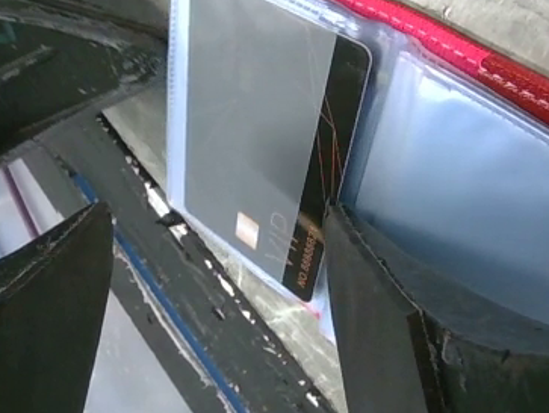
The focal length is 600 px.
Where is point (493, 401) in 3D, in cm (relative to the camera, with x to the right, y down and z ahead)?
(1.9, 1.7, 5.4)

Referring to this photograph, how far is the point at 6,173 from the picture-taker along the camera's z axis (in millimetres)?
449

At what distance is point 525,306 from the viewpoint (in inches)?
4.65

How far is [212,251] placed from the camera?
0.774 ft

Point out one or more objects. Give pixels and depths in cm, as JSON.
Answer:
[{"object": "thin grey glossy credit card", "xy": [268, 132], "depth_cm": 15.3}]

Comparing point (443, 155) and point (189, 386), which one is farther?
point (189, 386)

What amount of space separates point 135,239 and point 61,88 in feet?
0.40

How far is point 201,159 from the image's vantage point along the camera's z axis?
7.12 inches

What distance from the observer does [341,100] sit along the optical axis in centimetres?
13.1

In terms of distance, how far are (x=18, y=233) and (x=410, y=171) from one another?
462 millimetres

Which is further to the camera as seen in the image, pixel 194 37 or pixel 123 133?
pixel 123 133

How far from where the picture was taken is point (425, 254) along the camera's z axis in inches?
5.16

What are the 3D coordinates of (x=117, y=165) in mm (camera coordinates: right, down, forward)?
(-74, -19, 276)

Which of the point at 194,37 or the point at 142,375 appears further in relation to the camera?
the point at 142,375

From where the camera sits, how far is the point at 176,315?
287 millimetres

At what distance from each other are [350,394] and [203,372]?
170mm

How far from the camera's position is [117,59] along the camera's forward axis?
0.577 ft

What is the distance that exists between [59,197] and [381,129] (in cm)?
28.1
